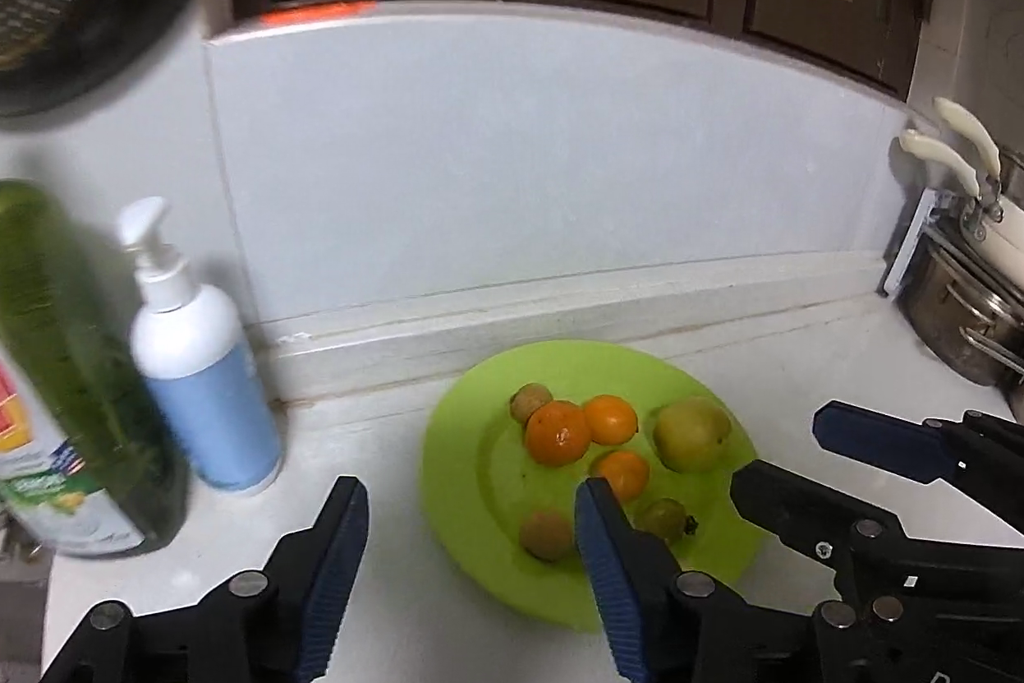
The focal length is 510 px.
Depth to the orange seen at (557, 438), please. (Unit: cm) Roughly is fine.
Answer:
29 cm.
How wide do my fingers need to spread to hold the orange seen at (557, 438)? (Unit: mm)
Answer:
Around 41 mm, I'd say.
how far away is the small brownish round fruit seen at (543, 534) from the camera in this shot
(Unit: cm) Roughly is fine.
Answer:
25 cm.
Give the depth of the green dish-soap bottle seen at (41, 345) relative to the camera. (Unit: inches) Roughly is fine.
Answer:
The depth is 6 in.
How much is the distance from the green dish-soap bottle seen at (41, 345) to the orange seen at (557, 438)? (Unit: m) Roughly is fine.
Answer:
Somewhere around 0.27 m.
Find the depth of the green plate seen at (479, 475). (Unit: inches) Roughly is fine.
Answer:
Roughly 12 in.
